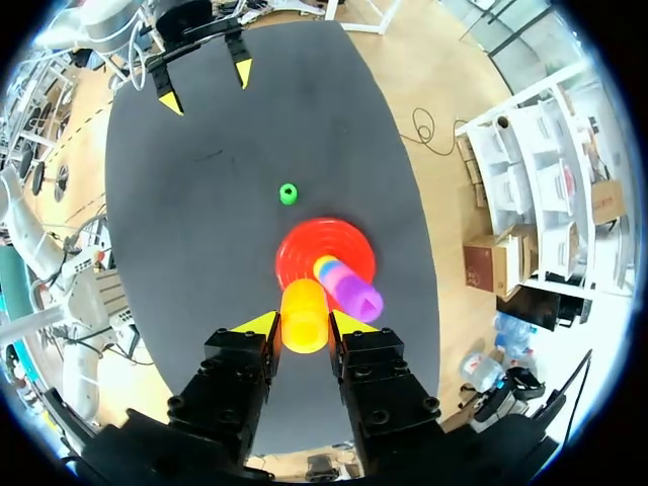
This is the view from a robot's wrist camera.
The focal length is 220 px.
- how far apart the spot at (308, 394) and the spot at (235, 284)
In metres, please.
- approx 0.298m
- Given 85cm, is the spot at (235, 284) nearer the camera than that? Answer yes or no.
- Yes
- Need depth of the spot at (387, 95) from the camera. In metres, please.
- Maybe 1.085m.
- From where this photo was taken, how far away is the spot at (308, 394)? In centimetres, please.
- 38.5cm, roughly.
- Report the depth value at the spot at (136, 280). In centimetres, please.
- It's roughly 34.6cm from the lens.
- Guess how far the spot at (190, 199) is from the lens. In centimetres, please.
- Roughly 35.1cm.
